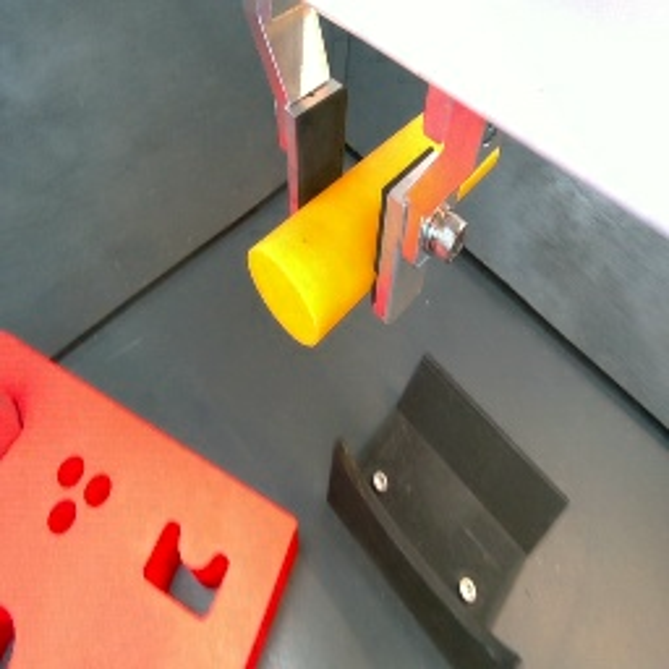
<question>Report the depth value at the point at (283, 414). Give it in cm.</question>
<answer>32.0 centimeters</answer>
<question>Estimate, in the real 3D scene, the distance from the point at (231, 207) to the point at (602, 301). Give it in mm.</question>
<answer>336 millimeters</answer>
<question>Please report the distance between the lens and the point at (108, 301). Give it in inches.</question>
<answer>13.4 inches</answer>
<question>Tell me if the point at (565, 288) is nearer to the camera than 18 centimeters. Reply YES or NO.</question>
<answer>NO</answer>
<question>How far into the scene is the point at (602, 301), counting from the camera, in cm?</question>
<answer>34.3 centimeters</answer>
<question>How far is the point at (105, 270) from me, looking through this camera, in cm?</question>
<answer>33.7 centimeters</answer>
